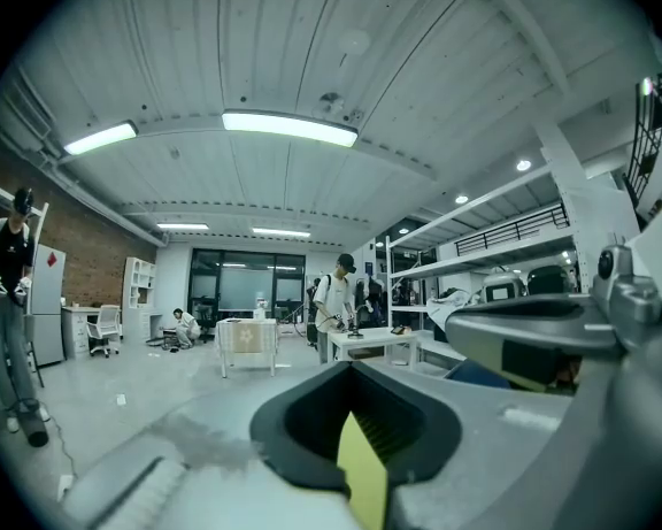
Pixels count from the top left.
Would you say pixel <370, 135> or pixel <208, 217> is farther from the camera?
Pixel <208, 217>.
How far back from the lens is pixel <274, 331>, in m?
Around 2.17 m.
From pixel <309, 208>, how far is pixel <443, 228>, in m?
Around 2.31 m.
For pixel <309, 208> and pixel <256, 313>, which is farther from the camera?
Pixel <256, 313>.
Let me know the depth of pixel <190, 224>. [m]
Around 2.85 m.
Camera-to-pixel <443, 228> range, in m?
Around 1.49 m.
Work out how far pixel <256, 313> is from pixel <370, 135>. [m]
Around 4.06 m.
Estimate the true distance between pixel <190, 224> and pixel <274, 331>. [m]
Around 2.66 m.
